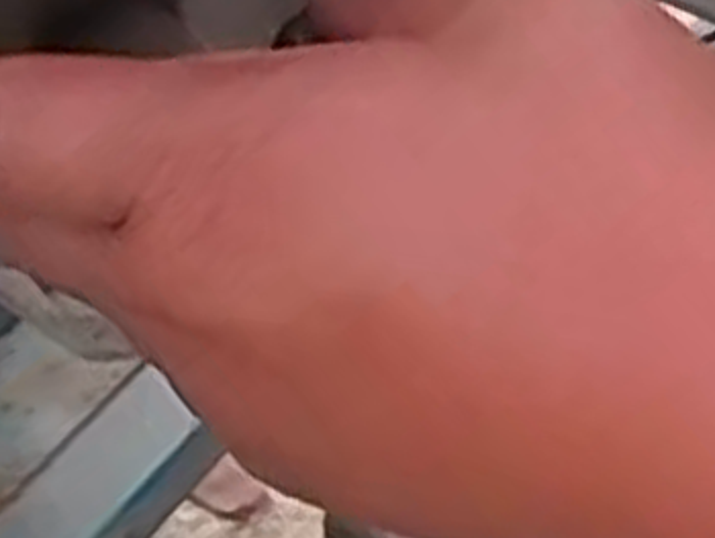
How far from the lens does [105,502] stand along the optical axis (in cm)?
37.0

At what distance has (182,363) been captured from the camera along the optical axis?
0.218 meters

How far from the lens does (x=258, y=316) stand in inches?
8.05

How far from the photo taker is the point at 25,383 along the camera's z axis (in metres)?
0.400

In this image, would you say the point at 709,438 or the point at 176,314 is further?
the point at 176,314

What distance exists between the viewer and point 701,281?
0.627 ft

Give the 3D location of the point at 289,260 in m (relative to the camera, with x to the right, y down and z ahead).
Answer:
(-0.009, -0.001, 0.200)

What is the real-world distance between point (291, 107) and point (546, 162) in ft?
0.112

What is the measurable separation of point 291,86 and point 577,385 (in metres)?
0.054

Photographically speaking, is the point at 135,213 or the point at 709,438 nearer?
the point at 709,438

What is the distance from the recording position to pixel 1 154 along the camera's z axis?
21.1cm

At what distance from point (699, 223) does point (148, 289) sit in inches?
2.96

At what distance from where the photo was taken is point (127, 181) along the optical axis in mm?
209

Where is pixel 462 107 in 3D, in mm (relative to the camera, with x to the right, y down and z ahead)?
(14, -21, 201)

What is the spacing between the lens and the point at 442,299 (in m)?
0.196

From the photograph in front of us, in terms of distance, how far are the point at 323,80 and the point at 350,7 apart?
0.179 feet

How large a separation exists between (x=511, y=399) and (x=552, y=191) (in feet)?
0.088

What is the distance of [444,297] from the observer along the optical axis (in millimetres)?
196

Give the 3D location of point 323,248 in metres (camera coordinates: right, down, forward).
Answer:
(-0.004, -0.003, 0.199)

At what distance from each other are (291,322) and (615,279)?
42 millimetres
